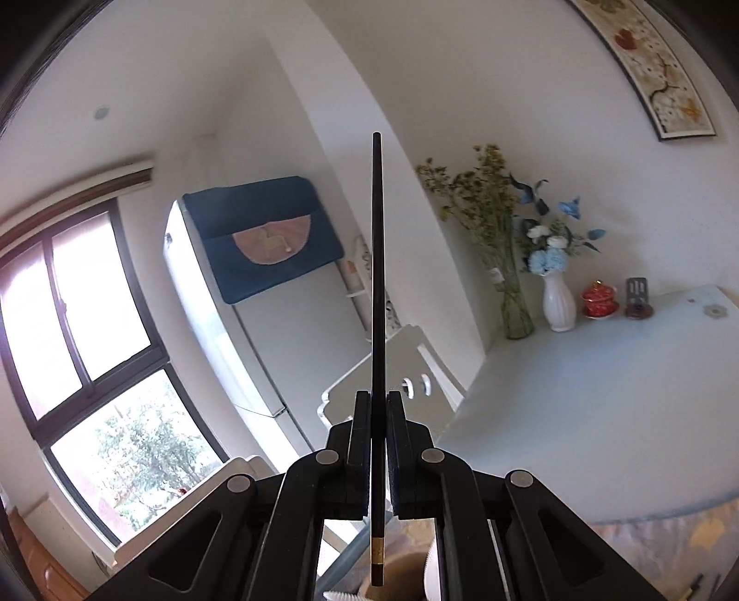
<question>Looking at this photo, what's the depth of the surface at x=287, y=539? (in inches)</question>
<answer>The camera is 1.9 in from the surface at x=287, y=539.</answer>
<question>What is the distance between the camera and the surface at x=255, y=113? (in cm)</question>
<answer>I'd say 105.6 cm.</answer>
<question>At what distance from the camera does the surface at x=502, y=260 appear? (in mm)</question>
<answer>The camera is 685 mm from the surface at x=502, y=260.</answer>
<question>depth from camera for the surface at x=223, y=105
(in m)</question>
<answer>Somewhere near 1.106 m.</answer>
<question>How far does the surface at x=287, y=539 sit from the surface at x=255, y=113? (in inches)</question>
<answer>Roughly 64.3 in in a straight line.</answer>
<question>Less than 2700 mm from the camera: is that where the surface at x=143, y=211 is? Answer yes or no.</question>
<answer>yes</answer>
